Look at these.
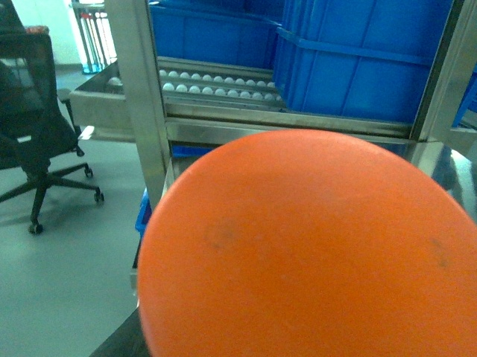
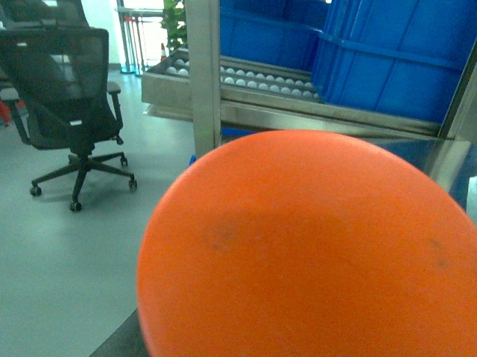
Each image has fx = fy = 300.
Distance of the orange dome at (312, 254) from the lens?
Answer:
0.067 m
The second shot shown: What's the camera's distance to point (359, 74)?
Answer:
0.771 m
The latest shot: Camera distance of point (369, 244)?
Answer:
0.068 m
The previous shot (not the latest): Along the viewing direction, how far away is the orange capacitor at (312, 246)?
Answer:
0.069 m
